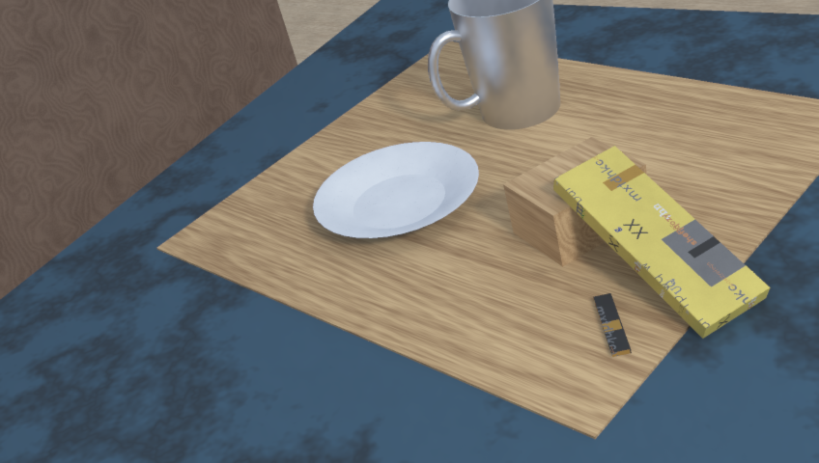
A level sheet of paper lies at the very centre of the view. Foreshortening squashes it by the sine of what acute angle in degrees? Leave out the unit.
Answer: 34
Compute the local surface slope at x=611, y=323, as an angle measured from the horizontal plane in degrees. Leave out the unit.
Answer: 0
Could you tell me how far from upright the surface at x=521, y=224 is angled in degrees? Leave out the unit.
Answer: 0
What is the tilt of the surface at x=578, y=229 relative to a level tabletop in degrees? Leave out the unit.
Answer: 90
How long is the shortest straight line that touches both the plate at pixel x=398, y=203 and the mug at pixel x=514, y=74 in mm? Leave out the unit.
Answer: 41
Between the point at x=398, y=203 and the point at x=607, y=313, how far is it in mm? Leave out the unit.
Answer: 256
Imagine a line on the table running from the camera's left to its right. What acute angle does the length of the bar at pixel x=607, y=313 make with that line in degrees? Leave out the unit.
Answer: 87
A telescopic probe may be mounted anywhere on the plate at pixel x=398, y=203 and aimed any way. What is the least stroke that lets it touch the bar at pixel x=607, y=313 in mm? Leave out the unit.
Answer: 161
